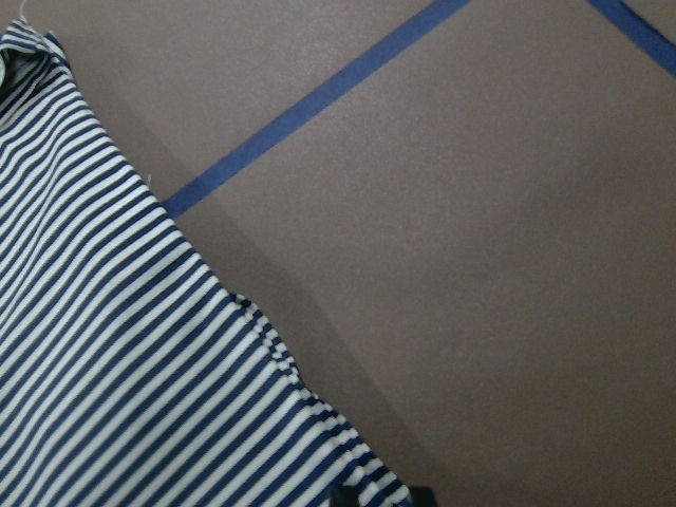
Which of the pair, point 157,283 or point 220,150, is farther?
point 220,150

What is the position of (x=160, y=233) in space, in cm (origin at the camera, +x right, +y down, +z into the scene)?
(-6.8, -0.7, 18.5)

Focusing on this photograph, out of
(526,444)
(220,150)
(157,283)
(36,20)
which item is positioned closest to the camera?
(526,444)

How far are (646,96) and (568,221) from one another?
57 mm

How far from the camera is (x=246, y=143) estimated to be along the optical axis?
205 mm

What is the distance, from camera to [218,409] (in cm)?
16.8

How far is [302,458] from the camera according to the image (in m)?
0.161

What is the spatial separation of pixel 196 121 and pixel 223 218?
0.047m

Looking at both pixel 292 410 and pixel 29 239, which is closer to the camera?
pixel 292 410

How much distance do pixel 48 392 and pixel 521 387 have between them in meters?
0.168

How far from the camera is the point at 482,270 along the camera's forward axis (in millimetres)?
175

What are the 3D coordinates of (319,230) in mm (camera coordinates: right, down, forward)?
(-8, -8, 190)

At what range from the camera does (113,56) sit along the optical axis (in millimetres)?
228

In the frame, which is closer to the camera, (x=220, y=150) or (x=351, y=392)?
(x=351, y=392)

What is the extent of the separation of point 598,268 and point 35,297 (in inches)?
8.21

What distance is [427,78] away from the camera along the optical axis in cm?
19.7

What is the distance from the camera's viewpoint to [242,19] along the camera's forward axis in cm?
22.0

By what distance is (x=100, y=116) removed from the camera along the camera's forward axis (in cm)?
22.1

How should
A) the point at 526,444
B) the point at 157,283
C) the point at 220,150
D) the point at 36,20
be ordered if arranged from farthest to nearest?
1. the point at 36,20
2. the point at 220,150
3. the point at 157,283
4. the point at 526,444

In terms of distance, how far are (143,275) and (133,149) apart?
6.5 cm

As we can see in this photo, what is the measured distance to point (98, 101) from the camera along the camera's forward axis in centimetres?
22.3

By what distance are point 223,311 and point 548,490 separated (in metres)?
0.123

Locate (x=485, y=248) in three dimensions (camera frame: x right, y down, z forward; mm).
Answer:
(53, -1, 177)
